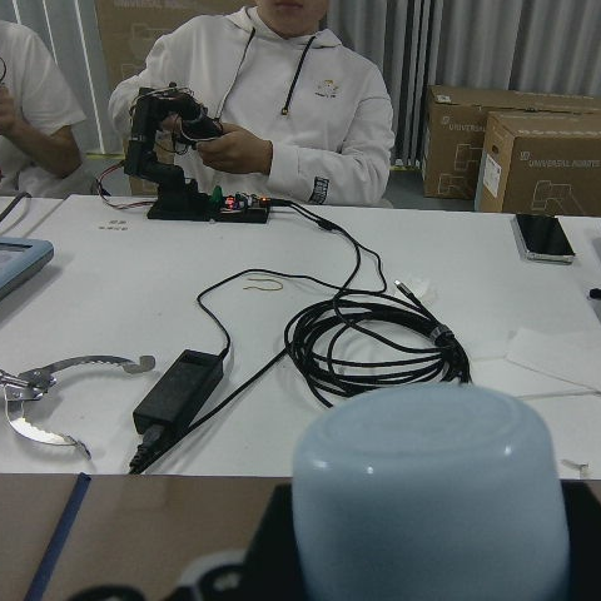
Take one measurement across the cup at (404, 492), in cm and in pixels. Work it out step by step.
True span ≈ 5.4 cm
Edges: (293, 492), (561, 492)
Apparent span = 561 - 293 = 268 px
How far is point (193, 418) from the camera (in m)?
0.59
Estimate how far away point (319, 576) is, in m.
0.11
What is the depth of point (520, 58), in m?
3.10
